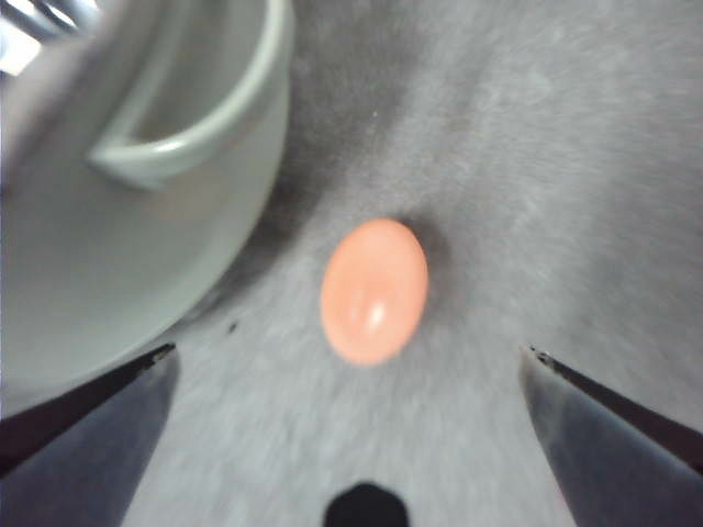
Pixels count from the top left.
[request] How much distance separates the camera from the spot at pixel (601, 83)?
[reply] Approx. 22.9 centimeters
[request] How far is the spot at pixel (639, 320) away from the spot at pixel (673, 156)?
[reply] Approx. 7.4 centimeters
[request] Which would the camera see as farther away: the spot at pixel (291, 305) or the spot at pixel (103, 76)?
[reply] The spot at pixel (291, 305)
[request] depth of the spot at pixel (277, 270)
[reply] Approx. 23.5 centimeters
